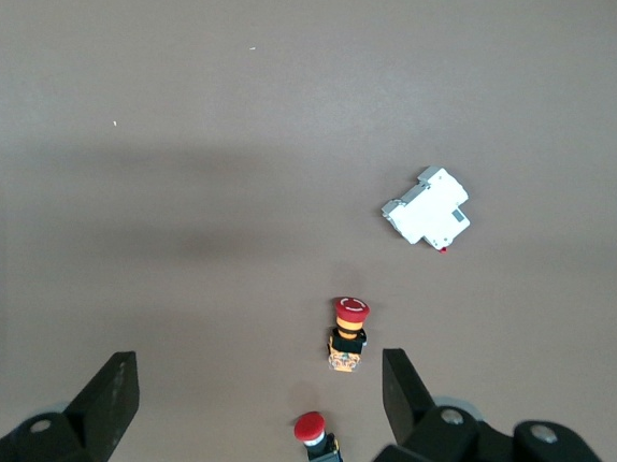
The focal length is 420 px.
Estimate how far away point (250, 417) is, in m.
0.506
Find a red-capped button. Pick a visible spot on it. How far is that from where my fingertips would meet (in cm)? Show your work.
Where the fingertips would meet: at (259, 357), depth ~ 16.4 cm
Red-capped button: at (310, 427), depth ~ 48.3 cm
Forward = object depth - fingertip depth = 48.3 - 16.4 = 31.9 cm
Right of the fingertips ~ 3.7 cm
Down from the fingertips ~ 19.9 cm
Total distance = sqrt(forward**2 + right**2 + down**2) = sqrt(31.9**2 + 3.7**2 + 19.9**2) = 37.8 cm
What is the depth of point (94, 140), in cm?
44.7
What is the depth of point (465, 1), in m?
0.425
